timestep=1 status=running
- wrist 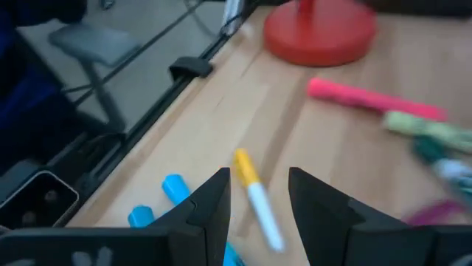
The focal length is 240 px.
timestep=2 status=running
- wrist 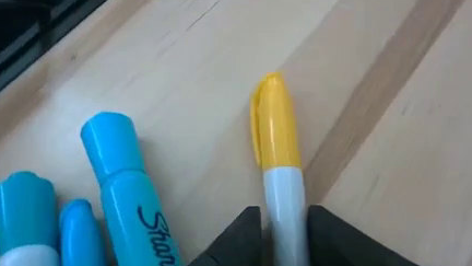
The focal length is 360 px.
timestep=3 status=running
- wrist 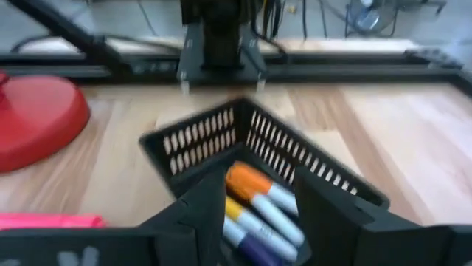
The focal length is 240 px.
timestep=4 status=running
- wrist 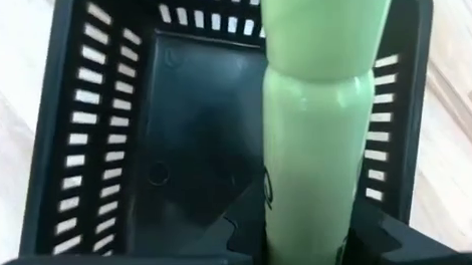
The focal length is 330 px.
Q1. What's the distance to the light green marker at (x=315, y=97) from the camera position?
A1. approximately 0.046 m

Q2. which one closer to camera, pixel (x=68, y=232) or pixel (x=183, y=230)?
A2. pixel (x=68, y=232)

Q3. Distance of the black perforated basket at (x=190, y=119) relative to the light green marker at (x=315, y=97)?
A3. approximately 0.109 m

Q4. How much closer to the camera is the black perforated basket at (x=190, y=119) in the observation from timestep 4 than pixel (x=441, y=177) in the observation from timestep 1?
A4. 0.034 m

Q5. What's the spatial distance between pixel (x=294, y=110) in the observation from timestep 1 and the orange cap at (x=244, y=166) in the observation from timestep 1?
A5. approximately 0.088 m

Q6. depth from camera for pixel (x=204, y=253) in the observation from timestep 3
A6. approximately 0.068 m

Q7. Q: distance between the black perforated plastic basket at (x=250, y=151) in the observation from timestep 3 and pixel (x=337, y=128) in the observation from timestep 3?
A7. approximately 0.117 m

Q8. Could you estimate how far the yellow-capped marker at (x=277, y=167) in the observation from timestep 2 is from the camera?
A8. approximately 0.098 m

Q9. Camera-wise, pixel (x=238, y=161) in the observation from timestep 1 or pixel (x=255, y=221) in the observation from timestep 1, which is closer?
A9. pixel (x=255, y=221) in the observation from timestep 1

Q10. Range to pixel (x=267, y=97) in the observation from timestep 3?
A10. approximately 0.334 m

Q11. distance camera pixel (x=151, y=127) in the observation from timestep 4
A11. approximately 0.149 m

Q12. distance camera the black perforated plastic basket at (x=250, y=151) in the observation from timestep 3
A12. approximately 0.250 m

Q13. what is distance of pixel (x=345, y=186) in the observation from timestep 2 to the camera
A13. approximately 0.102 m

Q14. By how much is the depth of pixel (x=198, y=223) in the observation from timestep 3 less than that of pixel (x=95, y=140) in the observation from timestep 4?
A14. 0.060 m

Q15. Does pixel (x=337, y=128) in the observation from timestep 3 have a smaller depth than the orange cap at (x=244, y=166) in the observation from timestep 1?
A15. no

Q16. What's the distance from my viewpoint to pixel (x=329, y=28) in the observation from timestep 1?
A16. approximately 0.296 m

